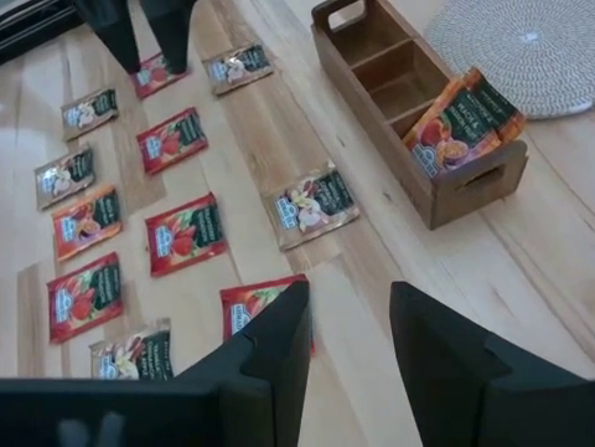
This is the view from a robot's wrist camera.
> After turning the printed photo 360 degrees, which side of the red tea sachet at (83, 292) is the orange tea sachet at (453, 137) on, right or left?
right
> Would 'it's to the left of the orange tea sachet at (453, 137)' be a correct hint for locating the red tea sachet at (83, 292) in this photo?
yes
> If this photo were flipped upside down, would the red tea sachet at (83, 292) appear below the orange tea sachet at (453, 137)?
no
